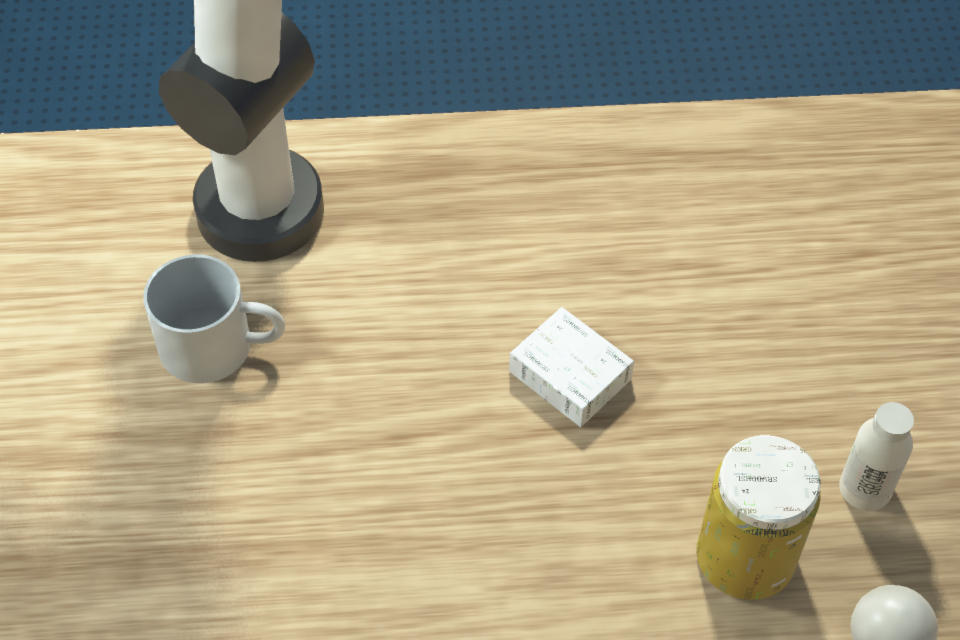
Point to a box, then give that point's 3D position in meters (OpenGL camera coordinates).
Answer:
(571, 366), at (0.080, -0.041, -1.395)

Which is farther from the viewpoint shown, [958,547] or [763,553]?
[958,547]

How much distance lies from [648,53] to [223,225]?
1.221 meters

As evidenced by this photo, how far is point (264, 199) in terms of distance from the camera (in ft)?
4.794

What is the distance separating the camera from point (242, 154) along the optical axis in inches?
55.36

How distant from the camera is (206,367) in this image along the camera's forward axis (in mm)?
1399

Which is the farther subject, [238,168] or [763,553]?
[238,168]

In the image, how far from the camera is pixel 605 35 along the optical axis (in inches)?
100.69

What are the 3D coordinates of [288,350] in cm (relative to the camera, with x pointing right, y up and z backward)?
(-17.4, -2.8, -144.0)

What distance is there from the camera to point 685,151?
1.579 m

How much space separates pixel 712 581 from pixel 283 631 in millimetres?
351

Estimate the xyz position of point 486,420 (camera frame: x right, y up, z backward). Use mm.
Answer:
(6, -88, -1398)

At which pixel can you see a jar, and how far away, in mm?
[758, 517], 1193 mm

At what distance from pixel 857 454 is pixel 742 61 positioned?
133.4 centimetres

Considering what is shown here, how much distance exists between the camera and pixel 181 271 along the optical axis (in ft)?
4.630

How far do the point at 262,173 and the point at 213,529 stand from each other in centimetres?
32.4

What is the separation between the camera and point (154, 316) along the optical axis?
1362mm

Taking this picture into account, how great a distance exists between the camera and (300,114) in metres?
2.456

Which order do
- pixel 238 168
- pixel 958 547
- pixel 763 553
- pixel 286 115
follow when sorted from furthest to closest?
pixel 286 115 > pixel 238 168 > pixel 958 547 > pixel 763 553
